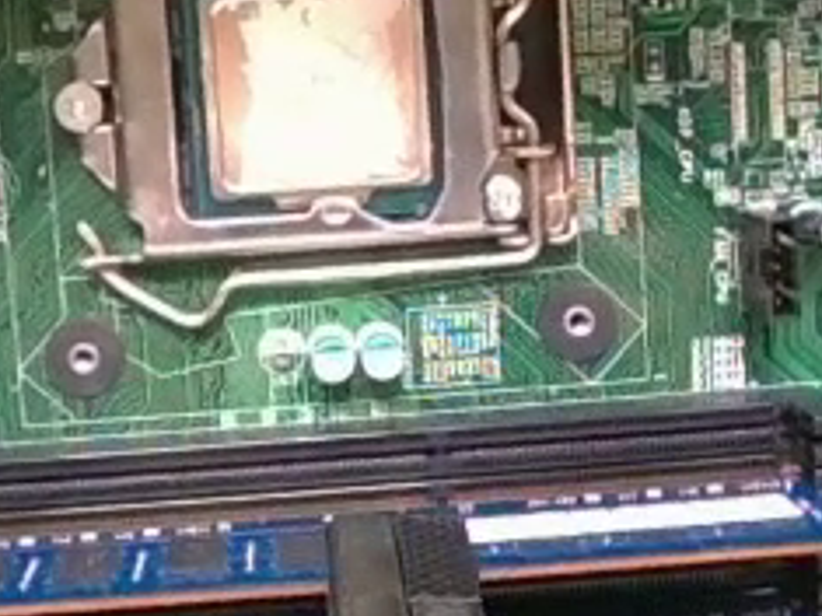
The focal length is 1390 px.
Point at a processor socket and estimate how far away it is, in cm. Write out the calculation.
Location: (348, 99)
Opposite edges: (82, 146), (568, 90)
Apparent size = √((568 − 82)² + (146 − 90)²) = 489 px
Actual size ≈ 7.3 cm
Depth = focal length × actual size ÷ apparent size = 1390 × 7.3 ÷ 489 = 20.8 cm
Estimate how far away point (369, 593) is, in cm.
15.1
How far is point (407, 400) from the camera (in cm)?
21.1
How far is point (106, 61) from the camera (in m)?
0.20
